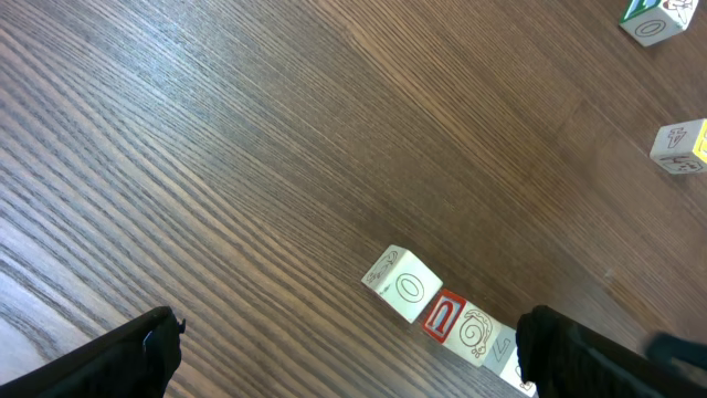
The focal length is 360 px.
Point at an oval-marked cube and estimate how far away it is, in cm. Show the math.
Position in the image: (678, 153)
Endpoints: (678, 124), (678, 173)
Span in the image = 173 - 124 = 49 px
True span ~ 3.8 cm
Depth = focal length * true span / span in the image = 360 * 3.8 / 49 = 27.9 cm
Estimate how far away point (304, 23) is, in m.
0.22
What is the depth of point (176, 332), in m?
0.10
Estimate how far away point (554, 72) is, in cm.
26.4
